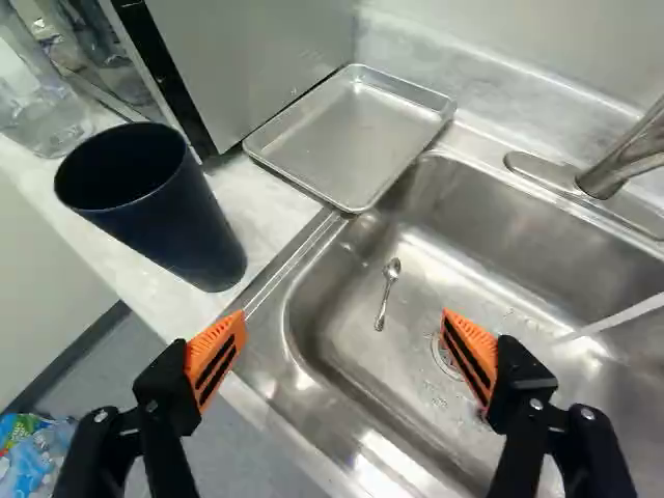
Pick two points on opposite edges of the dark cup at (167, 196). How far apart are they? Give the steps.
Actual span ≈ 8.4 cm
Edge pixels: (133, 249), (193, 156)
Span in pixels = √((193 − 133)² + (249 − 156)²) = 111 px
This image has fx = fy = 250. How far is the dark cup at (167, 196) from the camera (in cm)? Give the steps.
Distance = focal length × actual span / span in pixels = 250 × 8.4 / 111 = 18.9 cm
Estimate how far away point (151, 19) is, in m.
0.219
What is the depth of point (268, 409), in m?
0.235
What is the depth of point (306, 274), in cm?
32.2
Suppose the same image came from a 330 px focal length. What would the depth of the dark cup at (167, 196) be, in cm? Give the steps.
Distance = focal length × actual span / span in pixels = 330 × 8.4 / 111 = 25.0 cm
